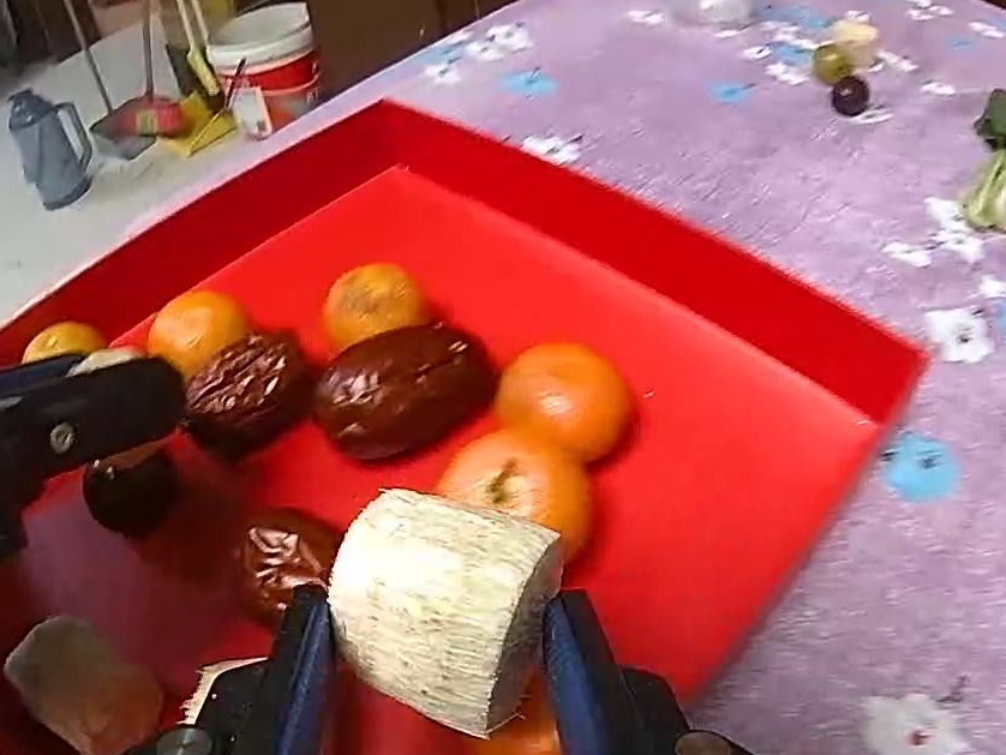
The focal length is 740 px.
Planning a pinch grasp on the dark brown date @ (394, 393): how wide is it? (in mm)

33 mm

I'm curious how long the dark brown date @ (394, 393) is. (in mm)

50 mm

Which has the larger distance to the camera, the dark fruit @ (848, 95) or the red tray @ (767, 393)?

The dark fruit

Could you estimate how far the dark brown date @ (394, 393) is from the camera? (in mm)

195 mm

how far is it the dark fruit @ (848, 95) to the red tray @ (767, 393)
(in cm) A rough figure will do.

21 cm

